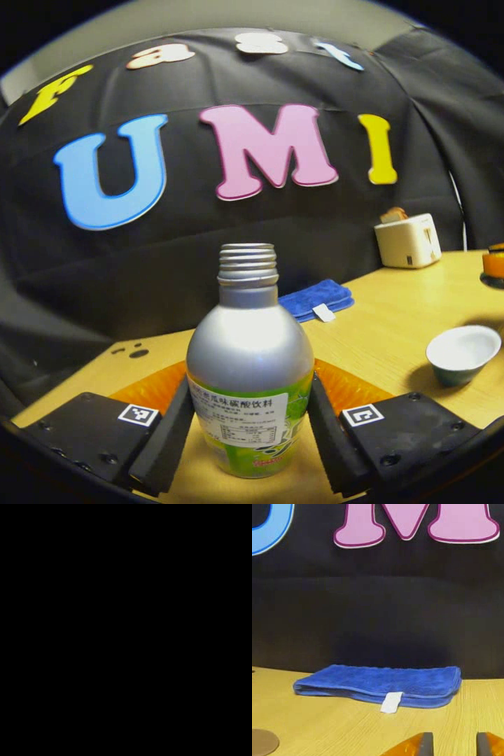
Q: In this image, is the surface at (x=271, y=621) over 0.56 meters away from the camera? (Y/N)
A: Y.
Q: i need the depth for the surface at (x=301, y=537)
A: 0.64 meters.
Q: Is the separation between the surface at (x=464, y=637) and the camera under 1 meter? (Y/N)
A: Y.
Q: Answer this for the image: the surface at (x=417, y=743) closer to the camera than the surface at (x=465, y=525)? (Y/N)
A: Y.
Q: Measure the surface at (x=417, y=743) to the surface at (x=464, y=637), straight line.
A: 0.53 meters.
